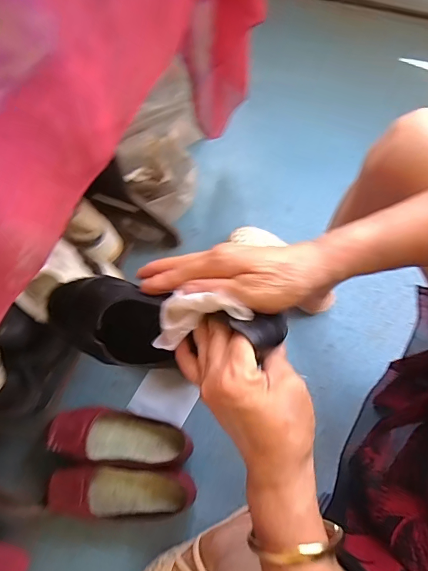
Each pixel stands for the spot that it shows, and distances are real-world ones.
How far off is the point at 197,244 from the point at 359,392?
430 millimetres

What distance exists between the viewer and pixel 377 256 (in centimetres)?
30.3

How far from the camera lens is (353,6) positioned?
108.3 cm

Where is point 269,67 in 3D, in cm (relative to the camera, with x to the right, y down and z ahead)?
(13.7, -53.5, 97.4)

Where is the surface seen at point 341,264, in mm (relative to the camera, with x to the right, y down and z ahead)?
(95, -16, 295)

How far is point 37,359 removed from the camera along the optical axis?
626 mm

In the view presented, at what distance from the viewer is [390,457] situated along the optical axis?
19.45 inches

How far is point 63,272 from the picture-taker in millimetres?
618

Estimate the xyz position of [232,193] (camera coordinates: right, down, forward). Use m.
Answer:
(0.042, -0.209, 0.900)

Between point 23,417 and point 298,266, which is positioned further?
point 23,417

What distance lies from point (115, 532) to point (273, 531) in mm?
520

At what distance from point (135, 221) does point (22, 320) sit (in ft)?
0.93

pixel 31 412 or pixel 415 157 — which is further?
pixel 31 412

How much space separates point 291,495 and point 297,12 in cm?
126.4

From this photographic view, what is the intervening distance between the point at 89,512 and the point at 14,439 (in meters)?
0.17

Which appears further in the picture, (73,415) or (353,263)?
(73,415)

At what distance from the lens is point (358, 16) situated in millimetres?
1098

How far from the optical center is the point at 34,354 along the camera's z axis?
62.5 cm

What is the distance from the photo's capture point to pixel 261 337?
0.28m

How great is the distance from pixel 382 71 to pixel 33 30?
1.04 meters

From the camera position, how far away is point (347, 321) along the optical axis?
79.1 centimetres

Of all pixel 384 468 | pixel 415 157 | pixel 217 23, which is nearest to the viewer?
pixel 415 157

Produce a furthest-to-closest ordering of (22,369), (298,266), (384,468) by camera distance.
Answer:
(22,369) → (384,468) → (298,266)
